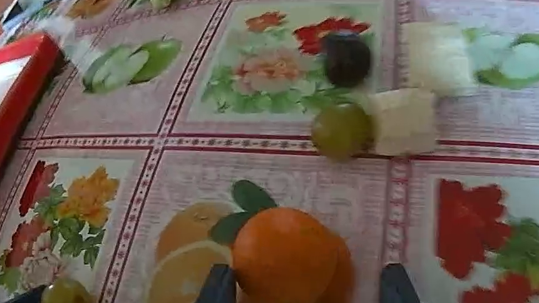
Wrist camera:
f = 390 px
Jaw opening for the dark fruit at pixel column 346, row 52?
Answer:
22 millimetres
